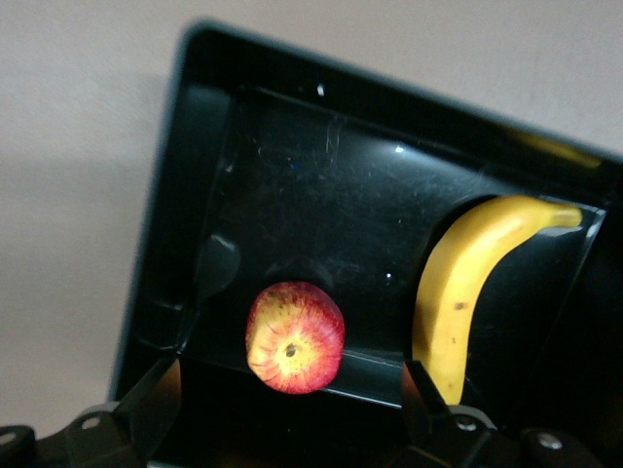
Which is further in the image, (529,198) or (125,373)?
(529,198)

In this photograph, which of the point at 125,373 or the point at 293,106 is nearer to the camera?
the point at 125,373

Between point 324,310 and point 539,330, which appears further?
point 539,330

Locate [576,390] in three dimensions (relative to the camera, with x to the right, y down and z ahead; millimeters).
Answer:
(201, 116, 286)

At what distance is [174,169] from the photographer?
0.200 metres

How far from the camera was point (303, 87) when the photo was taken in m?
0.229

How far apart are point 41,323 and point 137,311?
0.531 ft

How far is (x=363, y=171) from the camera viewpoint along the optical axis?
0.930 feet

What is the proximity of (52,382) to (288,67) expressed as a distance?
12.51 inches

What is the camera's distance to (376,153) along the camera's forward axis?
0.922 feet

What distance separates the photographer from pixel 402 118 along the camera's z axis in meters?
0.235

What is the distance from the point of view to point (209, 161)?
10.41 inches

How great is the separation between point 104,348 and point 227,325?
0.104m

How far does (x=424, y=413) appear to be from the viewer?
0.117 m

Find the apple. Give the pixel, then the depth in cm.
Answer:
(295,337), 24.0 cm

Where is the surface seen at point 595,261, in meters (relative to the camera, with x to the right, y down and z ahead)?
(0.222, 0.019, 0.295)

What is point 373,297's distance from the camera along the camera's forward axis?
30.5 centimetres

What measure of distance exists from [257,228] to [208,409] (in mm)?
138
